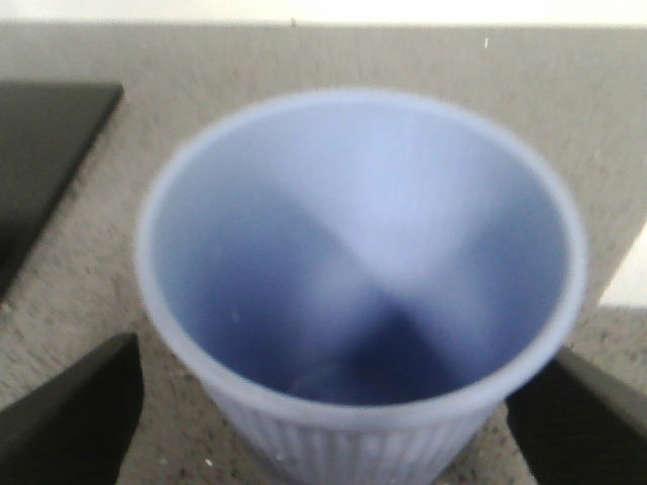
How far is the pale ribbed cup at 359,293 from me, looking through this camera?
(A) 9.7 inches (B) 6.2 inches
B
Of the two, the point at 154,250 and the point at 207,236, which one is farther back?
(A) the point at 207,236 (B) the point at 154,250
A
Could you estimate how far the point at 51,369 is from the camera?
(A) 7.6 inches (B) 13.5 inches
A
